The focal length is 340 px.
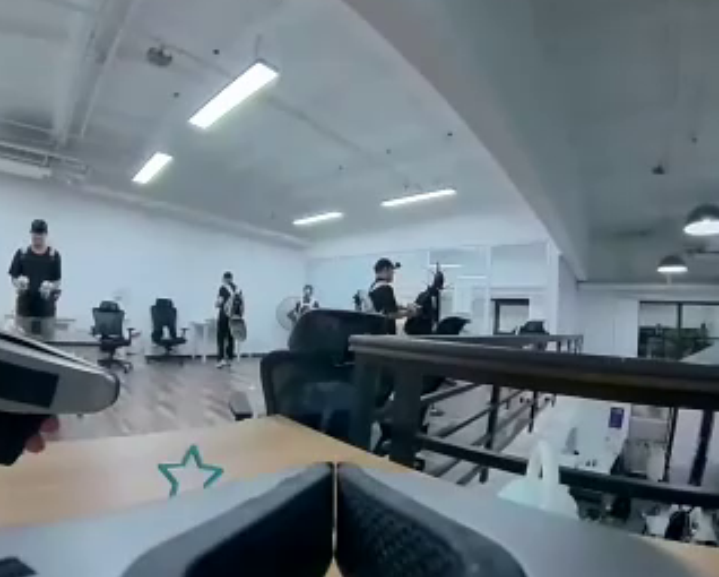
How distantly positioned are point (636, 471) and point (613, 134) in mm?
5297

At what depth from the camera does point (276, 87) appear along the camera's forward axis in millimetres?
3258

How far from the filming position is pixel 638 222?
4294mm

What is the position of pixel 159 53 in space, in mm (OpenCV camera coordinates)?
(-1355, -1637, 1874)

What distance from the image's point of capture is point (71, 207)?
3.95 meters

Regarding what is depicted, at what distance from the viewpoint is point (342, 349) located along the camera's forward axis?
1.05 meters

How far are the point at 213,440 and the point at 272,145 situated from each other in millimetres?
4401

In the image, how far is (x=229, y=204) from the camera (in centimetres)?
557.9

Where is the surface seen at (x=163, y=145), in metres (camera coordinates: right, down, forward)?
(-2.712, -2.018, 4.173)

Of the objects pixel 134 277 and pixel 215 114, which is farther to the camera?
pixel 134 277

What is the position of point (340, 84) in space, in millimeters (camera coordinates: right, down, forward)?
(-185, -2117, 3253)

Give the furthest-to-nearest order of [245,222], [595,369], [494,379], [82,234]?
[245,222] > [82,234] > [494,379] > [595,369]

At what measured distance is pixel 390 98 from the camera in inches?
134.94

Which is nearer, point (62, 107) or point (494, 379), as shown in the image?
point (494, 379)

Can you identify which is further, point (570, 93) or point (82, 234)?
point (82, 234)

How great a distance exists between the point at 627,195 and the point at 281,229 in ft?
17.14

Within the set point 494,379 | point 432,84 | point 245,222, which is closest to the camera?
point 494,379

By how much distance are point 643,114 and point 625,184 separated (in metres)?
1.32

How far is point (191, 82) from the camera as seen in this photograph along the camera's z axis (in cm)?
306.6

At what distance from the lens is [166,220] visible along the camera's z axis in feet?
16.44

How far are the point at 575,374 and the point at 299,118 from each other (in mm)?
4024

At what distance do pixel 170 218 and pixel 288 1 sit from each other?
3.96 m

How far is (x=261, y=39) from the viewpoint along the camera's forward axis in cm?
262.1
